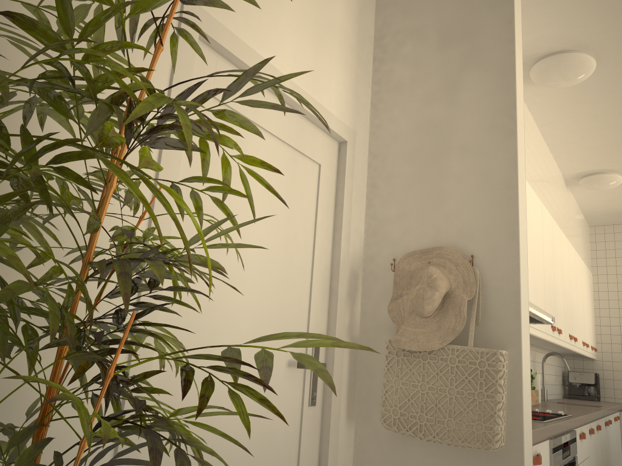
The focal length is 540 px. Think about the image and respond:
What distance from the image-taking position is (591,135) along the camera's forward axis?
4.00 m

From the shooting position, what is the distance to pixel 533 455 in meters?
2.03

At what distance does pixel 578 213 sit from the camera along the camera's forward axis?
5.59 meters

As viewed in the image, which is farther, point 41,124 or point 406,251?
point 406,251

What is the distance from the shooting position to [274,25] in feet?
5.85

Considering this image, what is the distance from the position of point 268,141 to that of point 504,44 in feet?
3.37

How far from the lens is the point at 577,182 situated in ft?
16.3

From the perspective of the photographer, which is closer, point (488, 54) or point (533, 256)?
point (488, 54)

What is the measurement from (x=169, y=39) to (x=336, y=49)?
0.91 m

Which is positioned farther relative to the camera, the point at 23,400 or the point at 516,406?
the point at 516,406

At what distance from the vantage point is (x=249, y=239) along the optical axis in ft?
5.43

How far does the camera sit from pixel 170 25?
139 cm

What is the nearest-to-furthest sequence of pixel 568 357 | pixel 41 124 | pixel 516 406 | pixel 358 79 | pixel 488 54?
1. pixel 41 124
2. pixel 516 406
3. pixel 488 54
4. pixel 358 79
5. pixel 568 357

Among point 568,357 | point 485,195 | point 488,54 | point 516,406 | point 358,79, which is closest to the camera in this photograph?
point 516,406

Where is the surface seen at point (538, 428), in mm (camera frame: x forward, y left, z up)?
(2004, -846, -744)

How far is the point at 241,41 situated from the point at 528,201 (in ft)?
8.01

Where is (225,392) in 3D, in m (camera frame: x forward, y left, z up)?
(1.51, 0.24, -0.46)

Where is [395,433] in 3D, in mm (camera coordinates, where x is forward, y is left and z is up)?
(1941, -303, -738)

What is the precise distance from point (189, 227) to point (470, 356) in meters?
1.02

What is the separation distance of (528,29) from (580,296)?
326 centimetres

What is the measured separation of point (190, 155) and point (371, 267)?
144 centimetres

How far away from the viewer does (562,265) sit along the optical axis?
4375 millimetres

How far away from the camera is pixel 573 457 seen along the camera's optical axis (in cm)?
275
